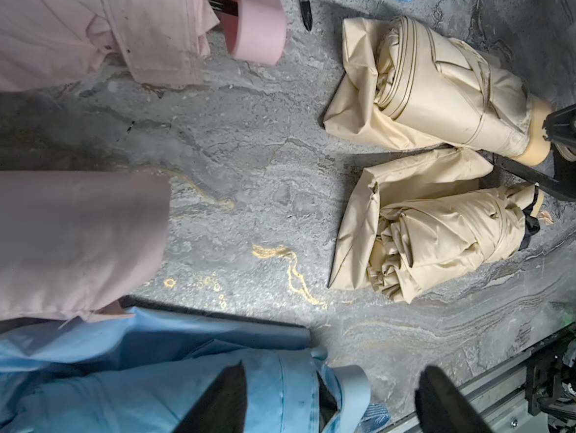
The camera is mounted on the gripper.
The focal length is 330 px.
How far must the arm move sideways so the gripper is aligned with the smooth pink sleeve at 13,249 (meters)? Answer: 0.11 meters to the left
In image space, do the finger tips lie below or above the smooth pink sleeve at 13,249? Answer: below
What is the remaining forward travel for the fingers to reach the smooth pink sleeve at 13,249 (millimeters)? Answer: 33 millimeters
